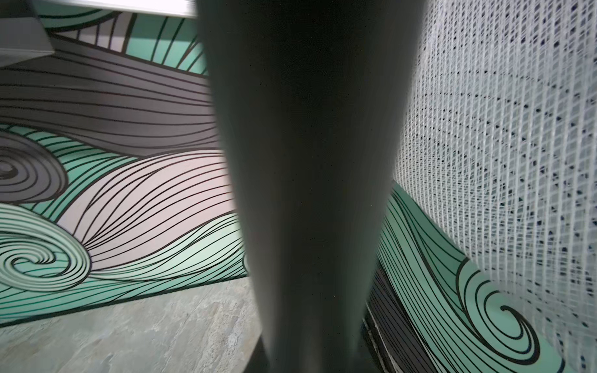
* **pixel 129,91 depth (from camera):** 24.2cm.
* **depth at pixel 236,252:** 40.7cm.
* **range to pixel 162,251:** 36.8cm.
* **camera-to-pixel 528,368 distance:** 15.4cm.
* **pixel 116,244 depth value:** 34.3cm.
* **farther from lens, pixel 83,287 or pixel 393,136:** Pixel 83,287.
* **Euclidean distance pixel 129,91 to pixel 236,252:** 27.4cm.
